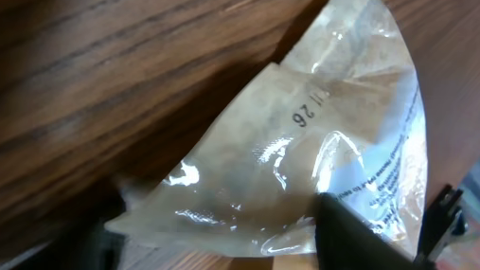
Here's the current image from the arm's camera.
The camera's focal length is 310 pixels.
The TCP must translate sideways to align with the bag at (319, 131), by three centimetres right.
